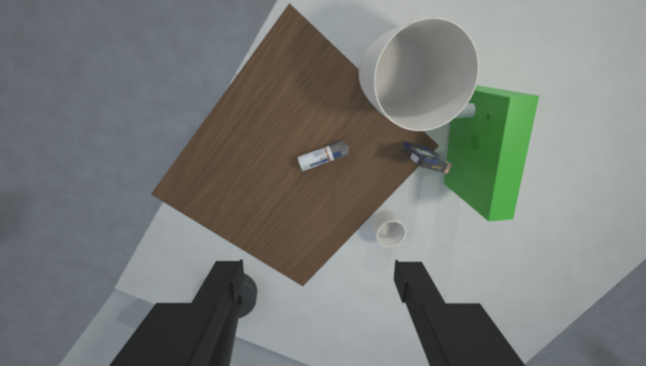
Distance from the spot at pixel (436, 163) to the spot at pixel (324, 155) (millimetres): 147
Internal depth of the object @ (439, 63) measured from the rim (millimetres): 108
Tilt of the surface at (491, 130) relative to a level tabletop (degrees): 90
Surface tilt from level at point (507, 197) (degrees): 0
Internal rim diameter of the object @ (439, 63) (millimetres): 107
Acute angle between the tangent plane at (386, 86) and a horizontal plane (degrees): 0
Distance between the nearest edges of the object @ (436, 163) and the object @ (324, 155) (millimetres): 80
